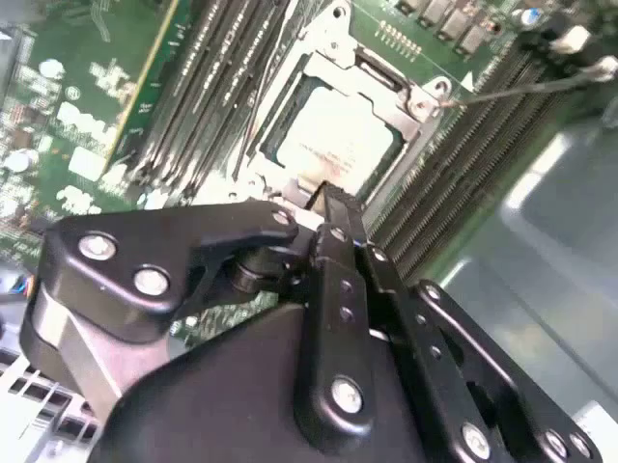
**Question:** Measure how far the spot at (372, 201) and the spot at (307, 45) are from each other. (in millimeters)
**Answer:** 72mm

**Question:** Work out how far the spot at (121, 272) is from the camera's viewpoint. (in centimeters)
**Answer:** 7.0cm

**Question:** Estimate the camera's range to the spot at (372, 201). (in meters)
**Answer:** 0.178m

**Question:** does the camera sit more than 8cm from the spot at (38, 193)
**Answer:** yes

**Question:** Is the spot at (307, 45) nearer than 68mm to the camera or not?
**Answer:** no

